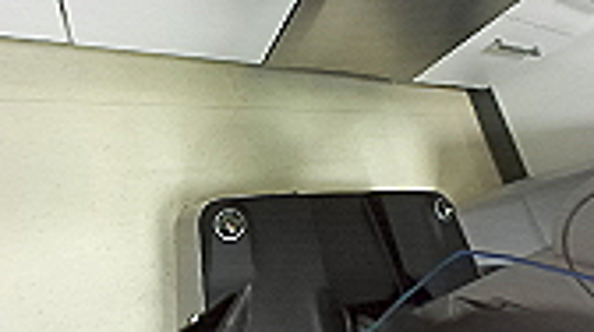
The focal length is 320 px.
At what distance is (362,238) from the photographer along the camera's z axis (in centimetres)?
71.2

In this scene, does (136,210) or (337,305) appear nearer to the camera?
(337,305)

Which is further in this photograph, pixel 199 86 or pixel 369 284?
pixel 199 86

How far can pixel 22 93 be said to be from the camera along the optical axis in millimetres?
754

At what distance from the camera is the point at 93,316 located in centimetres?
68.5

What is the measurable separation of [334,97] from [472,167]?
2.338ft

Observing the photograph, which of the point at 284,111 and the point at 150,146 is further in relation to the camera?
the point at 284,111

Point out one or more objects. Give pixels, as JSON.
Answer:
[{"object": "brushed steel panel", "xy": [397, 37]}]

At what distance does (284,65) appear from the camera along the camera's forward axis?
0.996 metres

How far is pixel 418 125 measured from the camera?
133.6 centimetres

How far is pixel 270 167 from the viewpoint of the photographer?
96.5 centimetres

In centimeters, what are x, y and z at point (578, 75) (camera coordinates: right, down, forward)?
(103.3, -32.6, 117.9)

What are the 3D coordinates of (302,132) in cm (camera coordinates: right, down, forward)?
(2.0, -10.8, 106.0)

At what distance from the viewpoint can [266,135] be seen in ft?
3.271

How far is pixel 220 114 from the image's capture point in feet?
3.128

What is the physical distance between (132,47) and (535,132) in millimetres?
1497

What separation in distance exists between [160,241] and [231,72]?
551 millimetres

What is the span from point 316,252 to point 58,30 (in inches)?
29.55
